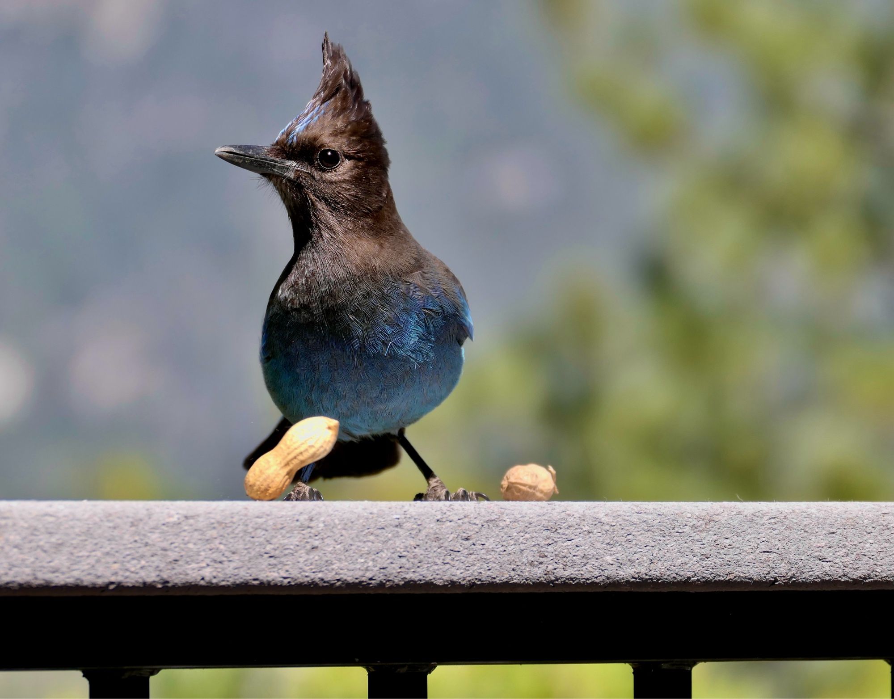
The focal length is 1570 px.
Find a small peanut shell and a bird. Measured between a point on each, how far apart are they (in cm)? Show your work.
Small peanut shell: at (290, 456), depth ≈ 55.3 cm
Bird: at (354, 294), depth ≈ 60.6 cm
Offset across the image ≈ 6.2 cm
Depth offset = 60.6 - 55.3 = 5.3 cm
Total distance = √(offset across the image² + depth offset²) = √(6.2² + 5.3²) = 8.2 cm
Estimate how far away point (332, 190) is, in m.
0.621
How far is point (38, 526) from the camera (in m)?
0.428
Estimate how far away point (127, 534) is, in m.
0.430
